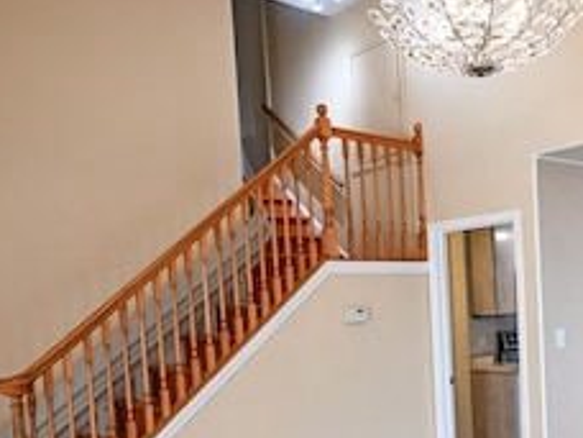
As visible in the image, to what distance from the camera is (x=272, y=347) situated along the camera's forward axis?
4.54 meters

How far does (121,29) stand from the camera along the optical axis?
5.67m

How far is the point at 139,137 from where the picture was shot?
18.5 feet

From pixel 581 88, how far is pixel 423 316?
6.68 feet

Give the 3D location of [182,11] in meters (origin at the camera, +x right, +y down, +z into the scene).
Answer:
(-0.72, -1.51, 5.96)

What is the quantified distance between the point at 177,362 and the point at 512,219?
2.38 m

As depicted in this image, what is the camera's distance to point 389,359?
16.4 ft

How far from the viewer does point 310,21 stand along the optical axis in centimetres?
726

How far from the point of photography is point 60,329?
16.6ft

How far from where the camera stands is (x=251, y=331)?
4.51 meters

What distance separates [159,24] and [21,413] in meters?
3.21

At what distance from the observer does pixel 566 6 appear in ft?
9.87

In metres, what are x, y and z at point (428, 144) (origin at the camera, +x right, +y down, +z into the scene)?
(1.09, -0.56, 5.42)

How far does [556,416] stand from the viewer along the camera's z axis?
4310mm

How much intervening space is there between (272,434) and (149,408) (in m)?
0.78

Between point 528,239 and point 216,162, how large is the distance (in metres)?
2.62

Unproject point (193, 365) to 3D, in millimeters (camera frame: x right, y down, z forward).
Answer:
(-556, 905, 4340)
